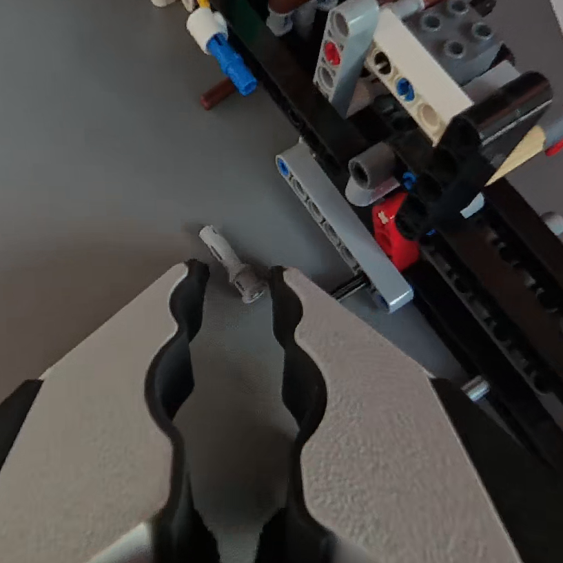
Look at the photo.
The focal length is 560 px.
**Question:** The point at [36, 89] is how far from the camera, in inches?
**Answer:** about 6.7 inches

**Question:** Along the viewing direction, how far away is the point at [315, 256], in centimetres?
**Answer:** about 16.1 centimetres

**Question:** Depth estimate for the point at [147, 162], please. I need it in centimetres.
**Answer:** about 16.5 centimetres

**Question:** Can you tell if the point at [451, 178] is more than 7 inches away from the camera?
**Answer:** no

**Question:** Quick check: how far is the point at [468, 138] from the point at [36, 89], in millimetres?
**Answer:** about 132 millimetres

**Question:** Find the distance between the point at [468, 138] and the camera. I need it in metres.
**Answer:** about 0.098 metres

